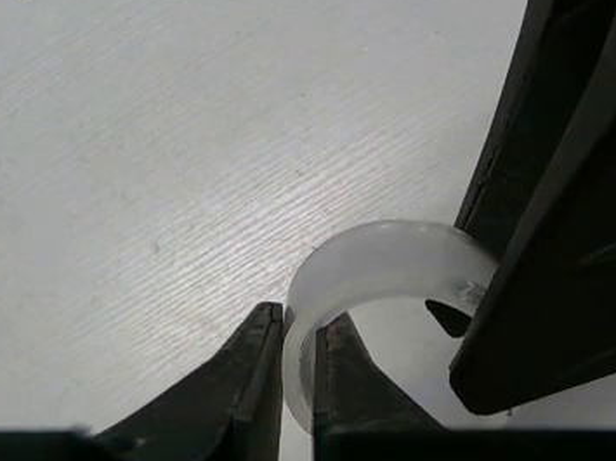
What's the camera's distance to the point at (32, 236)?
(a) 386 millimeters
(b) 205 millimeters
(c) 109 millimeters
(d) 58 millimeters
(a)
Is the point at (273, 370) more in the foreground than the point at (82, 222)?
(a) No
(b) Yes
(b)
Estimate depth: the point at (153, 259).
(a) 784 millimeters
(b) 547 millimeters
(c) 381 millimeters
(c)
How far does the camera sit from the point at (479, 101)?
(a) 120 millimeters
(b) 394 millimeters
(c) 217 millimeters
(b)
Quick check: how far is the point at (153, 259) from the point at (273, 370)?
(a) 267 millimeters
(b) 627 millimeters
(c) 960 millimeters
(d) 409 millimeters
(a)
